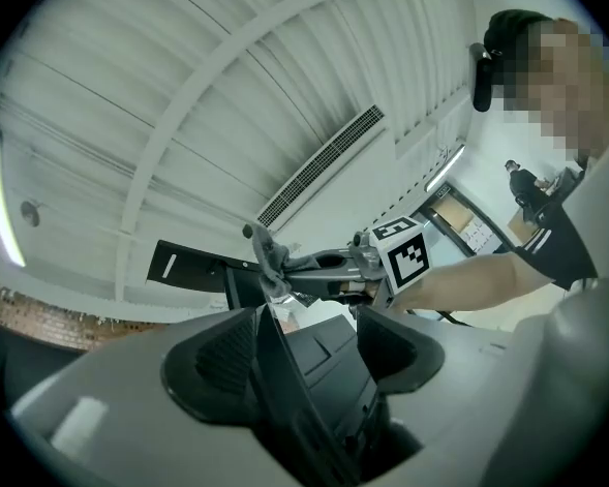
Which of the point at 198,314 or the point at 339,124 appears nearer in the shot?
the point at 339,124

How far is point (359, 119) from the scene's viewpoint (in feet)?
3.145

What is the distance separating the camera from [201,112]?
0.700 meters

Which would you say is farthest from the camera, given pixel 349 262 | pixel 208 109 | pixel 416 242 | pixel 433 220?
pixel 433 220

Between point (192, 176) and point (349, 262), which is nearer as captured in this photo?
point (349, 262)

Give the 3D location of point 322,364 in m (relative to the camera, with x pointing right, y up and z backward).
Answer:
(0.043, -0.309, -0.346)

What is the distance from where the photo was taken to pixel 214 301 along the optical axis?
7.700 feet

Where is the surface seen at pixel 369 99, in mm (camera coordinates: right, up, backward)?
(612, 1344, -1063)

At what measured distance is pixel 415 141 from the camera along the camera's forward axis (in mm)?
1516

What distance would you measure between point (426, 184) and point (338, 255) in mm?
2799

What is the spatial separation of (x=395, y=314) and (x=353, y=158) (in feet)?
4.681

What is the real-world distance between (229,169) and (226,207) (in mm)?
384

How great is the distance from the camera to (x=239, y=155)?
1.055m

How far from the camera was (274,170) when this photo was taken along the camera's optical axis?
1.296 meters

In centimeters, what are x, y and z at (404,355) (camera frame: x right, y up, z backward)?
(3.8, -4.4, -4.8)

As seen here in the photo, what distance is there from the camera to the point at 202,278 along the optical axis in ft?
0.789

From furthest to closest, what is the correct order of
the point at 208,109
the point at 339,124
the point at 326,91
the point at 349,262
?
1. the point at 339,124
2. the point at 326,91
3. the point at 208,109
4. the point at 349,262

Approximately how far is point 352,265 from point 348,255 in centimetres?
2.8

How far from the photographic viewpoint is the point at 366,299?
19.6 centimetres

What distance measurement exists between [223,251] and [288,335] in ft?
5.556

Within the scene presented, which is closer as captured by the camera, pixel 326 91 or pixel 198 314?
pixel 326 91

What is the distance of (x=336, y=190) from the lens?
139.9 centimetres

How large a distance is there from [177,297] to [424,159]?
4663mm
